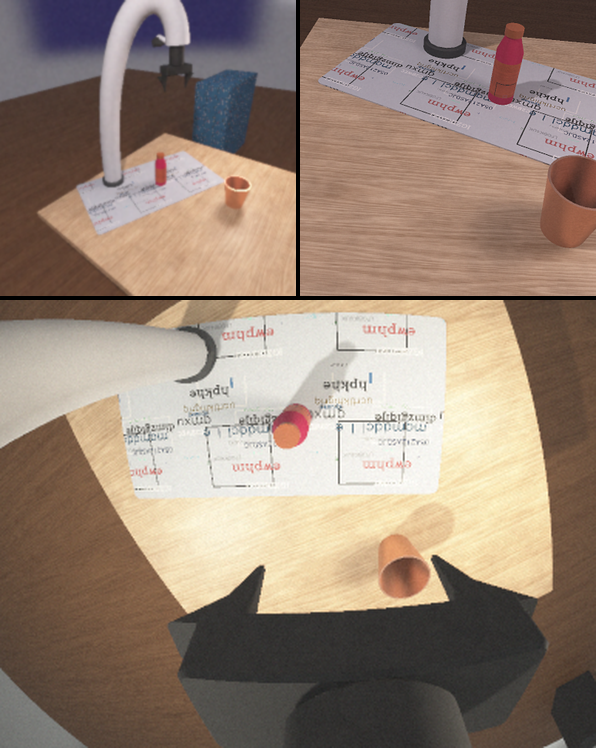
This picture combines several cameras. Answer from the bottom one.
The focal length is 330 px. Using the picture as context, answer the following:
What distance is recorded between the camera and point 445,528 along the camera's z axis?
55.9cm

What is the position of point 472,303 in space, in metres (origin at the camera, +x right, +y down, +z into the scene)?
(0.265, -0.337, 0.382)

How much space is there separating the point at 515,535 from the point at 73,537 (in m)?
1.954

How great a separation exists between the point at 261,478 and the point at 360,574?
25.6cm

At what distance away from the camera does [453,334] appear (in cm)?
41.0

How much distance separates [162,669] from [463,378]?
2309mm

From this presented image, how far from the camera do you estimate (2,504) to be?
60.18 inches

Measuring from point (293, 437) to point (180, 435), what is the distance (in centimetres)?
24.7

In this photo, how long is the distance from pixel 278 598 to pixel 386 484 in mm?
310

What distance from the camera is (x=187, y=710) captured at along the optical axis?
2226 mm

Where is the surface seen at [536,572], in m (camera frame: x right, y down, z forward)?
(0.519, 0.117, 0.593)

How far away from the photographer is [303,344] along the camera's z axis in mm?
438

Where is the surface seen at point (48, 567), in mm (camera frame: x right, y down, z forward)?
(-1588, 308, 1700)

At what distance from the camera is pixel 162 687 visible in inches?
82.87

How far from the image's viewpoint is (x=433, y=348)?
0.422 m

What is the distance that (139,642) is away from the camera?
1887 millimetres

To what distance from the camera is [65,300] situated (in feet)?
3.295
